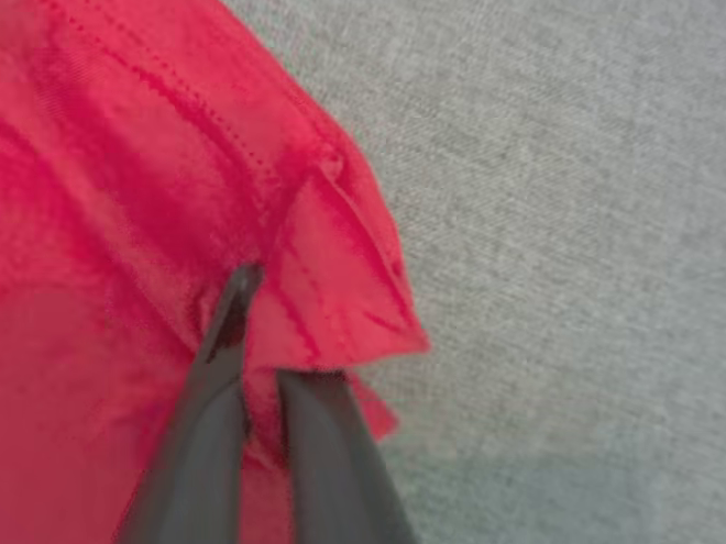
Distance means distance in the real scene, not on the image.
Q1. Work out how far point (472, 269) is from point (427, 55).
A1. Around 48 millimetres.

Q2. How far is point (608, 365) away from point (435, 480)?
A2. That's roughly 44 millimetres.

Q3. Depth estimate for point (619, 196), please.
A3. 132 millimetres from the camera.

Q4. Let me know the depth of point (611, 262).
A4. Depth: 130 millimetres.

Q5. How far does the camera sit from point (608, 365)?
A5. The depth is 130 millimetres.

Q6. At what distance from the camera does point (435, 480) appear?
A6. 122 millimetres, roughly.

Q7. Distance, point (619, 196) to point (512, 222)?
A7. Around 26 millimetres.

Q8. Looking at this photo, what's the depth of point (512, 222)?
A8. Estimated at 125 millimetres.

